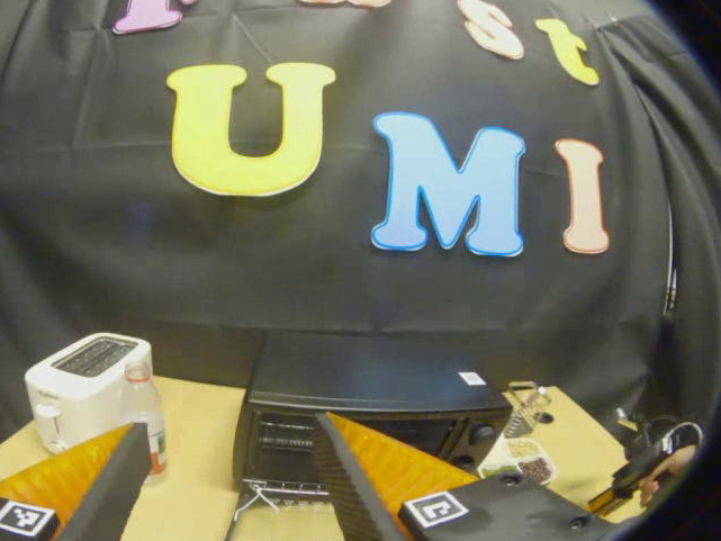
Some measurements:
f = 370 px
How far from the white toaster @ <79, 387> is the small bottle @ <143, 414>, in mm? 111 mm.
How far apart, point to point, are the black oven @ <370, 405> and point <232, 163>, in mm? 552 mm.
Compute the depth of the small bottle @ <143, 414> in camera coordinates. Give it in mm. 355 mm.
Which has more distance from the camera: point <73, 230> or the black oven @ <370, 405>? Point <73, 230>.
